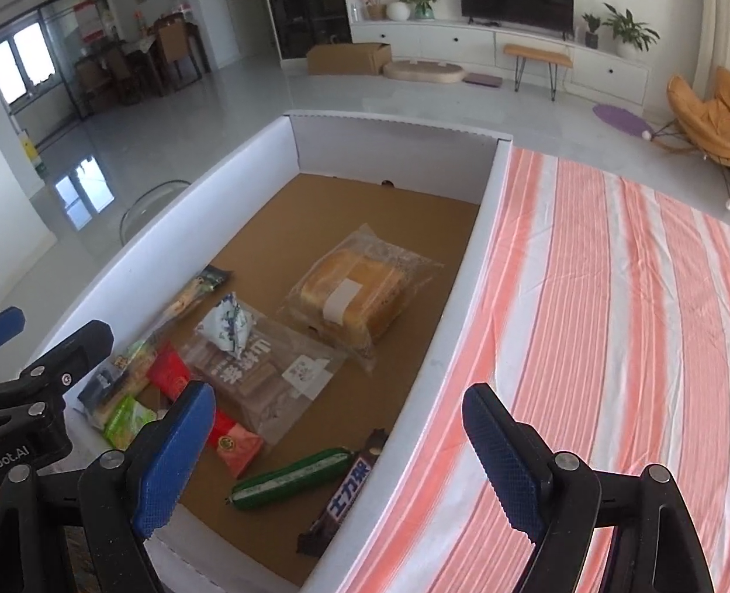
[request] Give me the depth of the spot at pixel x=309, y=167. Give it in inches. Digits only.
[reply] 19.1
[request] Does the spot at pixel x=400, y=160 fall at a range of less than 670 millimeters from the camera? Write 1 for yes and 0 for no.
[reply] 1
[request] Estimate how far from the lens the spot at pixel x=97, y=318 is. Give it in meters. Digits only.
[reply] 0.257
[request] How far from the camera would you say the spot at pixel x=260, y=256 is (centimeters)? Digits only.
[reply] 39.1
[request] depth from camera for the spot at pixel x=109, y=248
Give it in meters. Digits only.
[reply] 1.405
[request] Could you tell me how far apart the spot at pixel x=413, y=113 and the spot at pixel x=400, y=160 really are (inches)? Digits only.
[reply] 66.3
